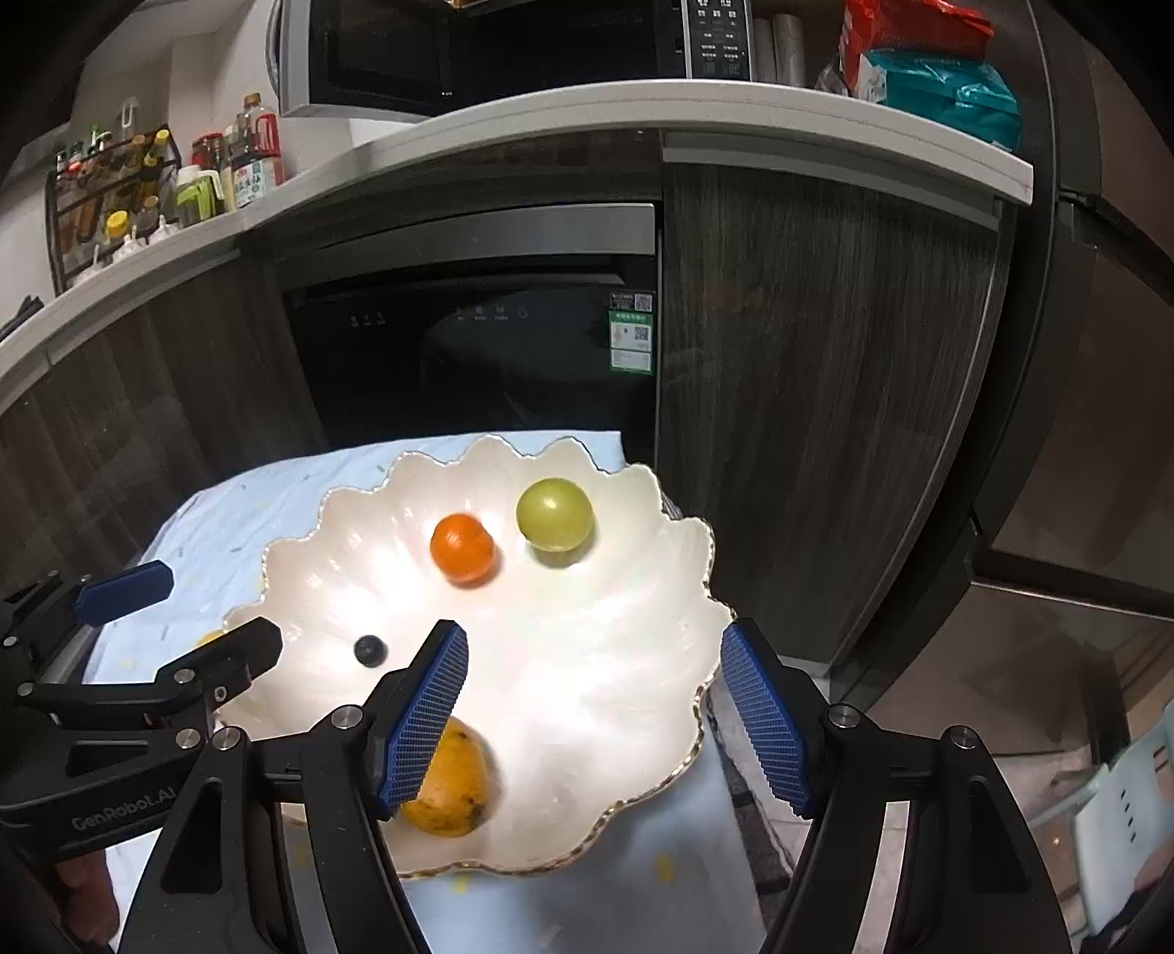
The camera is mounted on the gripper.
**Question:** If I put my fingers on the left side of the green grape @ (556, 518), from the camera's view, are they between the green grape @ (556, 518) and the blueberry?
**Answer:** Yes.

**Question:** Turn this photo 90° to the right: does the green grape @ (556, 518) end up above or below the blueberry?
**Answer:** Below.

